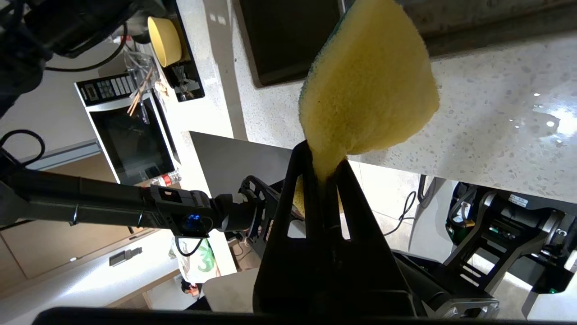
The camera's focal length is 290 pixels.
Query: Not the length, the width: how wide is the yellow bowl? Report lengths in centimetres.
Result: 7.4 cm
Query: Is it the sponge or the yellow bowl that's closer to the camera?
Result: the sponge
Query: longest dimension the yellow bowl
Report lengths in centimetres.
Result: 11.0 cm
